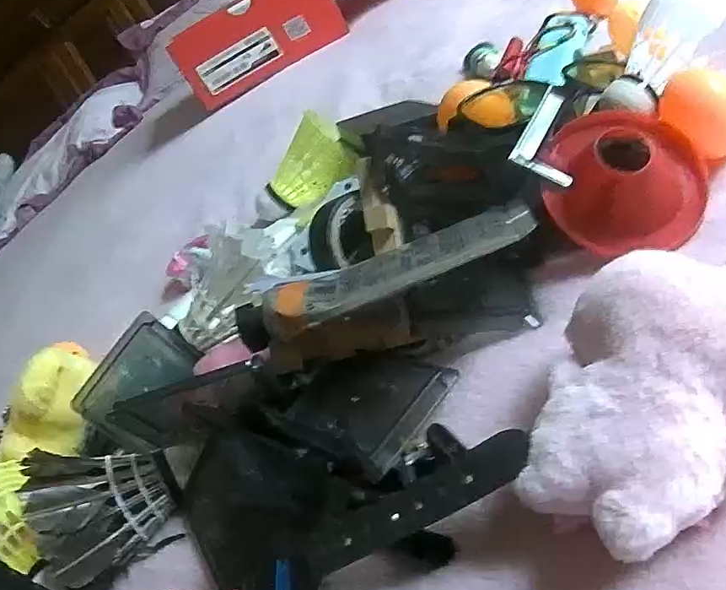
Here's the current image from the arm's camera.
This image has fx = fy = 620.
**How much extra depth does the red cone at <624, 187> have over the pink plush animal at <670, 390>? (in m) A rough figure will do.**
0.08 m

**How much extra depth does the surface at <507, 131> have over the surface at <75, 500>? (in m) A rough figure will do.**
0.04 m

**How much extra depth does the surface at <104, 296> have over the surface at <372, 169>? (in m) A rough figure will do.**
0.27 m

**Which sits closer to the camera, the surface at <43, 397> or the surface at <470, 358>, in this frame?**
the surface at <470, 358>

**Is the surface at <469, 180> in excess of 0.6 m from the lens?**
no

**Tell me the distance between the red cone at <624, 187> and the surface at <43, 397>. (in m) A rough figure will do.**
0.29 m

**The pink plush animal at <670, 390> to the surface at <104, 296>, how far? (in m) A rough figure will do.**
0.51 m

